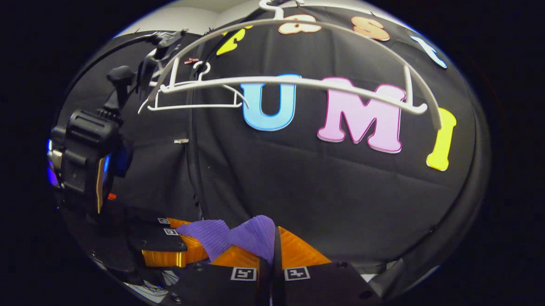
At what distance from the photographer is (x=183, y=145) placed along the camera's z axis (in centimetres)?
87.3

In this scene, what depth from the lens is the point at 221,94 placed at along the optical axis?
2.513 ft

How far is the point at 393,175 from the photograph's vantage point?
1.341ft

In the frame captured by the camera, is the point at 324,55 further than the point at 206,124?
No

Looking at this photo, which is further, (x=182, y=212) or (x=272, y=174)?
(x=182, y=212)

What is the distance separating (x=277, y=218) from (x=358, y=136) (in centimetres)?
58.5

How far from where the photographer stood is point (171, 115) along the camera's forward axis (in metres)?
0.772

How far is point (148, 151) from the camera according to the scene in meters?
0.733

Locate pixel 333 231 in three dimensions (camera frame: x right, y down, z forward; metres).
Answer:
(0.288, 0.410, 0.555)

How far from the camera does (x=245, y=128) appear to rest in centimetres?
71.0

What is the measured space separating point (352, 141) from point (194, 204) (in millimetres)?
1182

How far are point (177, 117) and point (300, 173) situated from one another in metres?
0.836

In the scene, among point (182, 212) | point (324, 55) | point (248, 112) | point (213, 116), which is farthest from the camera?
point (182, 212)

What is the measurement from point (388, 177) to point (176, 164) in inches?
46.34

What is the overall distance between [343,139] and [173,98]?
999 millimetres

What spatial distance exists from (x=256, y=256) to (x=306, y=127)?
54.0cm

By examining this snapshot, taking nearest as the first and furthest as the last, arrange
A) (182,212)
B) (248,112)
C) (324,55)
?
(324,55) → (248,112) → (182,212)

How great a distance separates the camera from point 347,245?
20.53 inches

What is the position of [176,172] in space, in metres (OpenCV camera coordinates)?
(-0.674, 0.147, 0.870)

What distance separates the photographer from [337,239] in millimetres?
549

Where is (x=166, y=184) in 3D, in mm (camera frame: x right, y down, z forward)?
(-746, 237, 825)

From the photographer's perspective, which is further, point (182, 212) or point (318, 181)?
point (182, 212)

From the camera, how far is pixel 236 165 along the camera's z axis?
2.564ft
